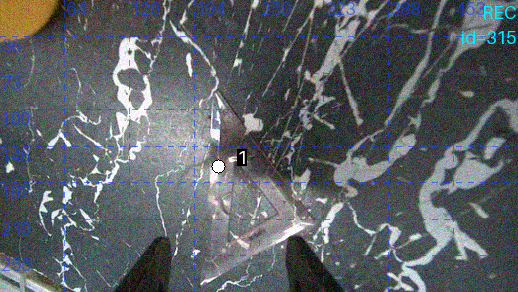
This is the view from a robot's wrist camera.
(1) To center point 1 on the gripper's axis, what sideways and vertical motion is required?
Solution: 0.7 cm to the left and 0.7 cm up
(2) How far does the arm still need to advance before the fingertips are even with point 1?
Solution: 4.2 cm
